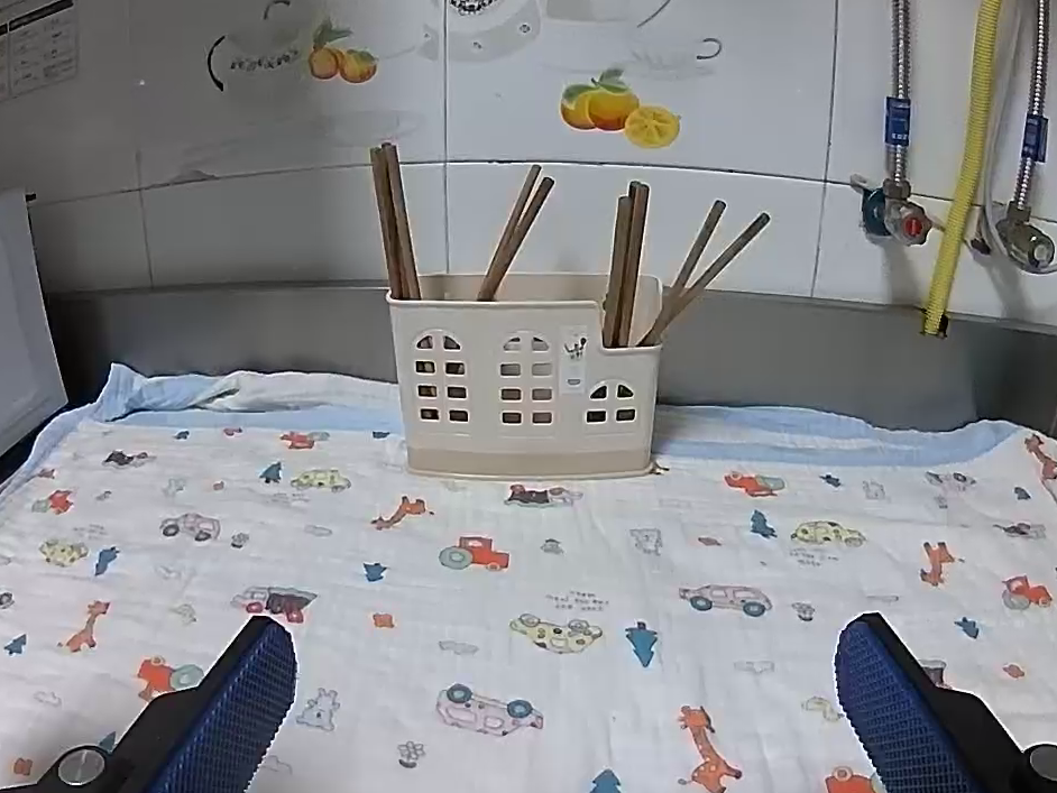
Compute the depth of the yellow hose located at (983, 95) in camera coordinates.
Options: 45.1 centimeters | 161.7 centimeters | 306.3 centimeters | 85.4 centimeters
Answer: 45.1 centimeters
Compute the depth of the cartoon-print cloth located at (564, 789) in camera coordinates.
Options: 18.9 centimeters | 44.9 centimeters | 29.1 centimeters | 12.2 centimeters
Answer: 29.1 centimeters
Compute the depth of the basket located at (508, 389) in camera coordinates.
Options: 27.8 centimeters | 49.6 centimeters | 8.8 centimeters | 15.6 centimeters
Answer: 49.6 centimeters
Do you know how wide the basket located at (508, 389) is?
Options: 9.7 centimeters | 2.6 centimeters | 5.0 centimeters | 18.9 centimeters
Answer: 18.9 centimeters
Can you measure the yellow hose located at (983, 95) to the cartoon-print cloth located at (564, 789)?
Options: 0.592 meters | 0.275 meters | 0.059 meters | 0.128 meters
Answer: 0.592 meters
